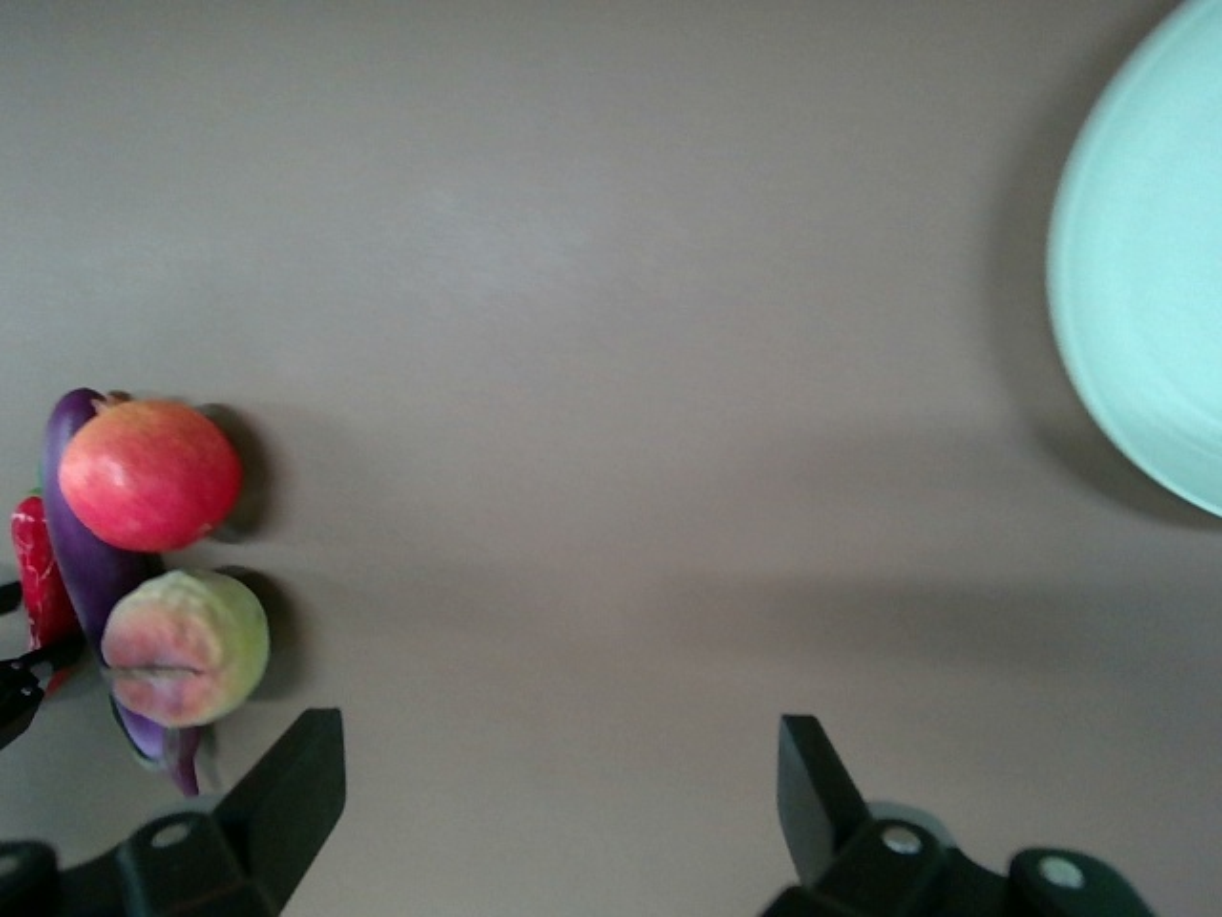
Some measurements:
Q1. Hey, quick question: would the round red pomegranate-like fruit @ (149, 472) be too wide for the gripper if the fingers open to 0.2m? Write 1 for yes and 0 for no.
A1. 0

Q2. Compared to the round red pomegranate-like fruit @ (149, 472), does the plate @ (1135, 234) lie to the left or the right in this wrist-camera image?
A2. right

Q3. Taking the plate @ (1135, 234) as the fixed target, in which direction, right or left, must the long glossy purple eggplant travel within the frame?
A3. right

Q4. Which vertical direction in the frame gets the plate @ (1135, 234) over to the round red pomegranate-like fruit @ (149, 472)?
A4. down

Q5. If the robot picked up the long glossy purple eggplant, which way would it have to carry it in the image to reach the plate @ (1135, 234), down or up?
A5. up

